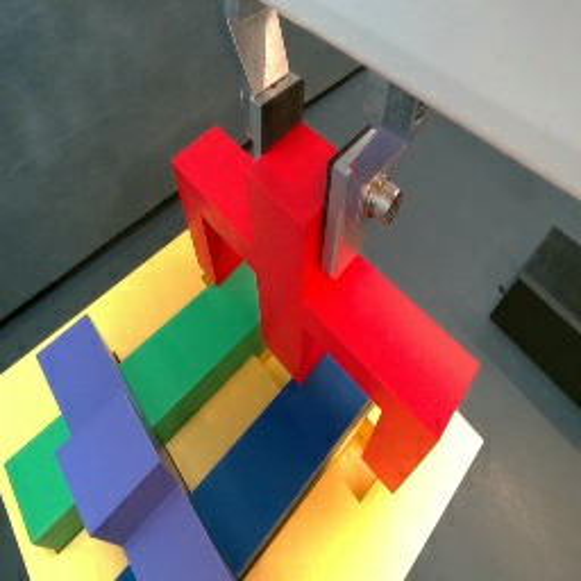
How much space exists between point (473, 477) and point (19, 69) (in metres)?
0.431

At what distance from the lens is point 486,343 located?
1.027ft

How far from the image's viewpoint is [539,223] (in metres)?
0.378

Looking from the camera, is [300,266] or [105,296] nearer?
[300,266]

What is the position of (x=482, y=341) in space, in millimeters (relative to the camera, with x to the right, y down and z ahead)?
(177, 32, 314)

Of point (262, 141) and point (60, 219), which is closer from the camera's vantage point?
point (262, 141)

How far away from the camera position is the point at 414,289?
0.335 meters

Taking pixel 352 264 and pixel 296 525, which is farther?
pixel 296 525

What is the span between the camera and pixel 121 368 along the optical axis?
204 millimetres

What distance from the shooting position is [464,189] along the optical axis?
1.295 ft

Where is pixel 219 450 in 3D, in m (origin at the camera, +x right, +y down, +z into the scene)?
(-0.039, 0.071, 0.214)

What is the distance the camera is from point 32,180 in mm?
297

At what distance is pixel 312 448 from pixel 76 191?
27.0 centimetres

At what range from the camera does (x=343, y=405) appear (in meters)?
0.201

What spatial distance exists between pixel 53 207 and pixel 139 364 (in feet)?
0.582

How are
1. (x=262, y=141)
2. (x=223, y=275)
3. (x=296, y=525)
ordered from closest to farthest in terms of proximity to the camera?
1. (x=262, y=141)
2. (x=296, y=525)
3. (x=223, y=275)

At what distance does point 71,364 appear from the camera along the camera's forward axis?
0.188 metres

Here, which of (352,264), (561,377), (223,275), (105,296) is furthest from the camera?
(561,377)

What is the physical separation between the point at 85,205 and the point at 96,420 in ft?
0.742

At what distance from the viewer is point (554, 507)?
259 mm

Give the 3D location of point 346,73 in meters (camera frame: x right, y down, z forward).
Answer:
(0.081, -0.214, 0.460)

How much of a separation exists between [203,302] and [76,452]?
101mm

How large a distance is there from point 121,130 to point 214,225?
0.649 feet
